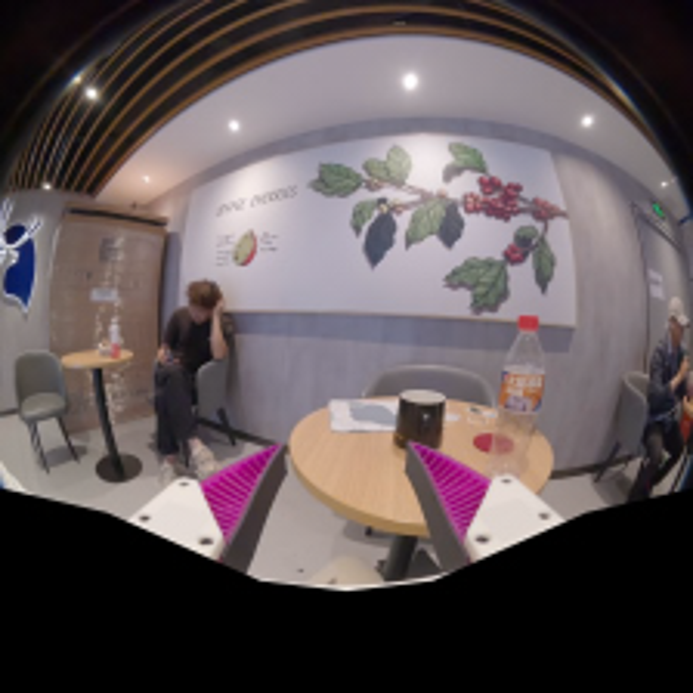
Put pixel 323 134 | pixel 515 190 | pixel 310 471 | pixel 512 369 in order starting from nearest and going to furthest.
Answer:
pixel 512 369, pixel 310 471, pixel 515 190, pixel 323 134

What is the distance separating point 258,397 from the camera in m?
1.87

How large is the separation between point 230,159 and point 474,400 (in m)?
2.52

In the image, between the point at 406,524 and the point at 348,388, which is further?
the point at 348,388

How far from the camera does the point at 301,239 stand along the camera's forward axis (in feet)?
5.28

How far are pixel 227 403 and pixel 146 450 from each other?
0.80 metres

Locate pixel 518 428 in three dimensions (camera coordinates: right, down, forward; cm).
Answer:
(22.8, 11.1, 29.4)

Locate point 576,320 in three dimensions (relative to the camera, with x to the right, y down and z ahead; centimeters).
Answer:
(137.8, -15.0, 116.1)

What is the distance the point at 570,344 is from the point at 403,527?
160.4 cm

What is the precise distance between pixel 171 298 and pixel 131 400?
1021 mm

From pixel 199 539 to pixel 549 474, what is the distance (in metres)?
0.49

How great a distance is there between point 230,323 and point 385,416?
4.997 feet

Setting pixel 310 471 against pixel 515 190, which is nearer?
pixel 310 471

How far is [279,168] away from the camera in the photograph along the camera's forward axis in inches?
63.45

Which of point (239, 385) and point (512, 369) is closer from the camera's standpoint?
point (512, 369)

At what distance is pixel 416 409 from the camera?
45.7 cm

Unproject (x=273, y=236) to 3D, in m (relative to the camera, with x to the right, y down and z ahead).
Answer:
(-0.488, -0.727, 1.668)

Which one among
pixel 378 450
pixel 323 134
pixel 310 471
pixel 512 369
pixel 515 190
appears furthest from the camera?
pixel 323 134

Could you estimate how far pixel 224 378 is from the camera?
1709 mm

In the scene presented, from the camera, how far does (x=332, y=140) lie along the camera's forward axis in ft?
4.85

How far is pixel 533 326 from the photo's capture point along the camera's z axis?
29.3cm

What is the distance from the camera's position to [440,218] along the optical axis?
135.0 cm

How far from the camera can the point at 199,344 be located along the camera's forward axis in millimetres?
1623
